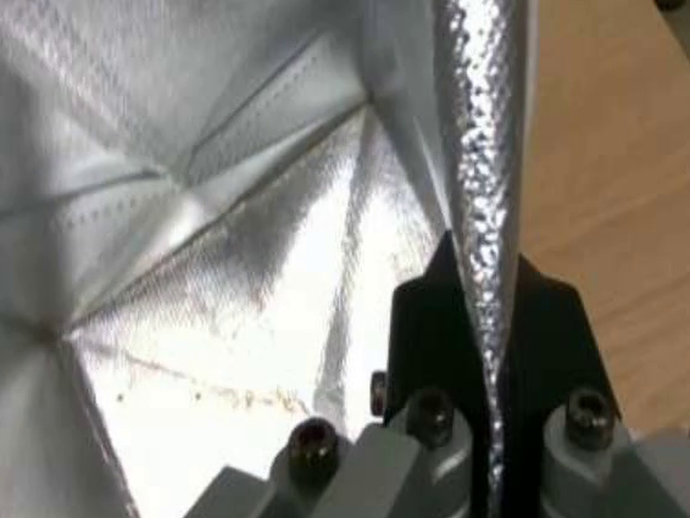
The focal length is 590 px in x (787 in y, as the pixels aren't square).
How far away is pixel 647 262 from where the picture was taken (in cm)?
36.3

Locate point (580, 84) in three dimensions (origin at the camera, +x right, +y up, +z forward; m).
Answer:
(0.182, 0.101, 0.435)

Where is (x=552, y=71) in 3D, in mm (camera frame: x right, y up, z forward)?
(165, 112, 449)

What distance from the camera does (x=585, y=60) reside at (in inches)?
17.35

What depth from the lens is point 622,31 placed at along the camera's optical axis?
0.437 meters

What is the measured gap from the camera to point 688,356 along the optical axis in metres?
0.332

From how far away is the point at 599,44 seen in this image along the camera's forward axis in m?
0.441

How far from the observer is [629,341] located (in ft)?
1.148

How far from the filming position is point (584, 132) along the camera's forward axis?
0.418 meters

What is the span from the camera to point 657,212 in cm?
37.3

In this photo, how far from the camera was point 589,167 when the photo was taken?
405 mm
